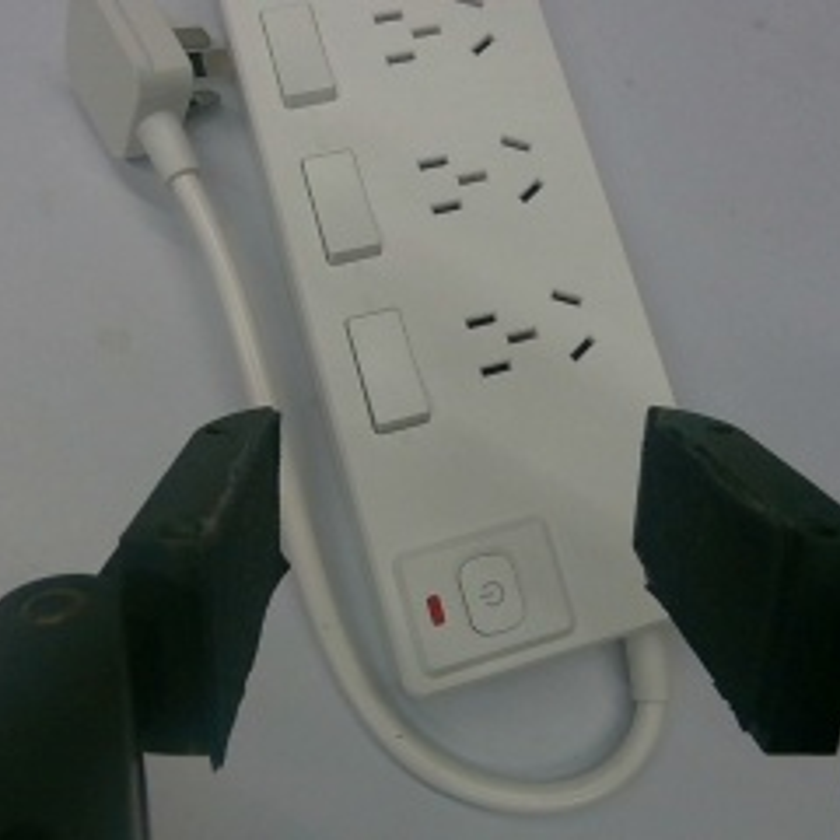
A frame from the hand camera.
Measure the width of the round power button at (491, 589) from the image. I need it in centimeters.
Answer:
about 1.3 centimeters
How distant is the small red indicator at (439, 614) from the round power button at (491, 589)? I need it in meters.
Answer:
about 0.014 meters
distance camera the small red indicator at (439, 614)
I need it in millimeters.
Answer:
about 176 millimeters
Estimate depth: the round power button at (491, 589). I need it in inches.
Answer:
about 7.0 inches
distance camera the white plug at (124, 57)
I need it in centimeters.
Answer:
about 18.4 centimeters
